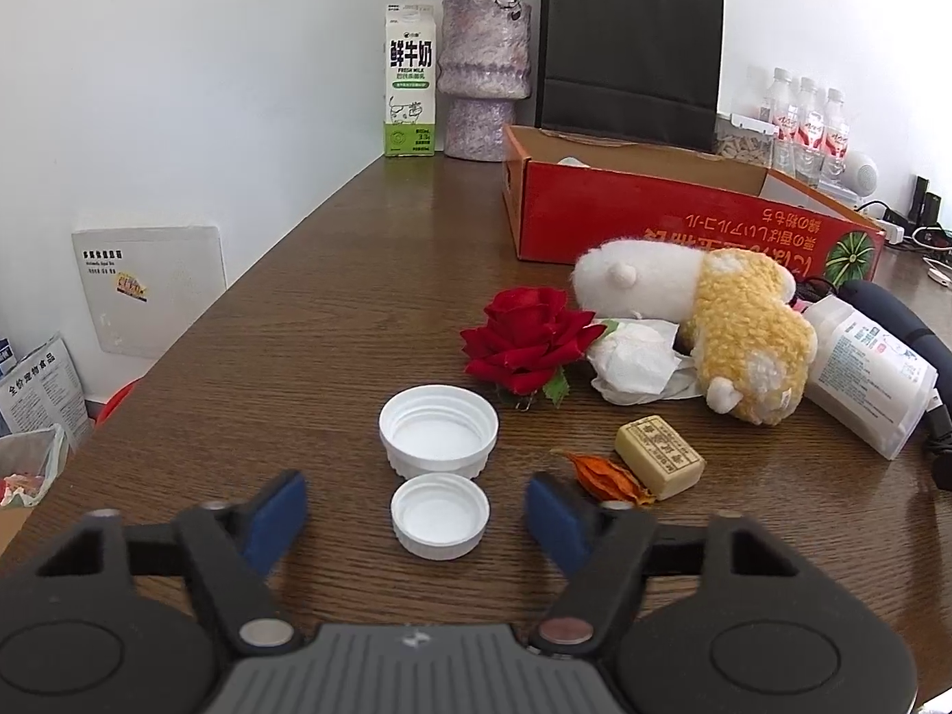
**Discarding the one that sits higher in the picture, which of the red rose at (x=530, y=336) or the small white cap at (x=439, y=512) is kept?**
The small white cap

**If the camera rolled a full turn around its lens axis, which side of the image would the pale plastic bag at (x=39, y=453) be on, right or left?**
Left

